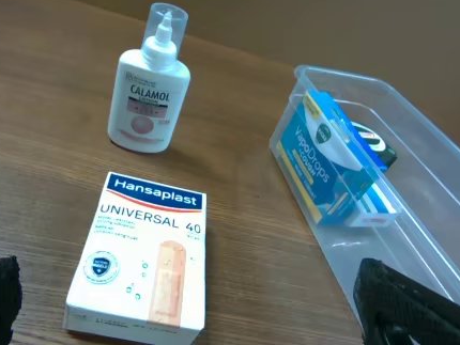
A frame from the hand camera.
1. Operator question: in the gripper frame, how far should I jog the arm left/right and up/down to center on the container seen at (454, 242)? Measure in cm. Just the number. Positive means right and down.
23.3, 13.1
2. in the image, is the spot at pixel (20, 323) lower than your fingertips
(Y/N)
Y.
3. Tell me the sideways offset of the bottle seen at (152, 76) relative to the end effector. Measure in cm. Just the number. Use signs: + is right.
-3.1
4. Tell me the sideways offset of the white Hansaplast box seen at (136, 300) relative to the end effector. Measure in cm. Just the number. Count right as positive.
-3.1
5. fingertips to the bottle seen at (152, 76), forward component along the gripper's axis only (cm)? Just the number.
21.5
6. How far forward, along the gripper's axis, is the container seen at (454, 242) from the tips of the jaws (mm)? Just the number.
166
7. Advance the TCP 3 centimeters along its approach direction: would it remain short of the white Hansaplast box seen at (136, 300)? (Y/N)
Y.
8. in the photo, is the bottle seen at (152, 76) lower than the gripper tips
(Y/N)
N.
